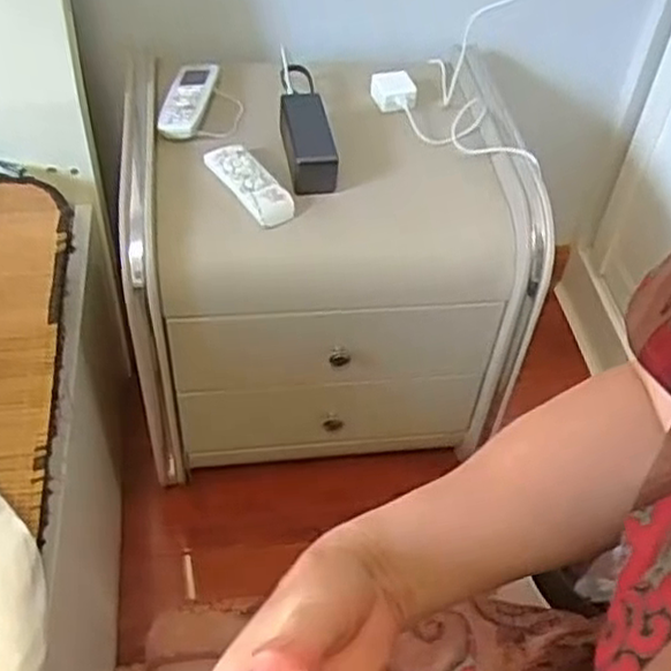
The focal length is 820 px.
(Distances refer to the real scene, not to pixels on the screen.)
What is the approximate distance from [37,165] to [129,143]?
0.151 m

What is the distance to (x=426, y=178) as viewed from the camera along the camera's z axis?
990mm

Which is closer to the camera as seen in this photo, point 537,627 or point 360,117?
point 537,627

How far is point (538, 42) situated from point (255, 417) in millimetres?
668

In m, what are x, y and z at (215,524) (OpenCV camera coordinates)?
(-0.166, 0.260, 1.116)

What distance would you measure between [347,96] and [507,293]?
1.260 ft

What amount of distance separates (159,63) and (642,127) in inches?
27.84

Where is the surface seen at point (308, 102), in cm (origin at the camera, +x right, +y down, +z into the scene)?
(-3.3, -28.7, 101.5)

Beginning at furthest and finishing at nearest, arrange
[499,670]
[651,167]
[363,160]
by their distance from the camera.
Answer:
[651,167]
[363,160]
[499,670]

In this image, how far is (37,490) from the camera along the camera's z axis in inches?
27.91

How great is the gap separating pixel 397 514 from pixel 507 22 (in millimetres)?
880

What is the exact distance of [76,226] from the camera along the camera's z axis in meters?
1.005

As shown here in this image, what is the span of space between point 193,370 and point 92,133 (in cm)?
35.0

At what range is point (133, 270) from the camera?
915mm

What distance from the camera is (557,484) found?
406 mm

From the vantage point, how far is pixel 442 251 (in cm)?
96.3

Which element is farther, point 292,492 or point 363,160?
point 292,492

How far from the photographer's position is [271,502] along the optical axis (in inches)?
45.37

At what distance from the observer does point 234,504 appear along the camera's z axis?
114.4 cm

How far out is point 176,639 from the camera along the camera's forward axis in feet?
1.869

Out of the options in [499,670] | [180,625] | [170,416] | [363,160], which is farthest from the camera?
[170,416]

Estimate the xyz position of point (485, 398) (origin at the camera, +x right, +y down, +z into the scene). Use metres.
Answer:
(0.207, 0.086, 1.113)

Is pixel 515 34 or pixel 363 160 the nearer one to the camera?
pixel 363 160
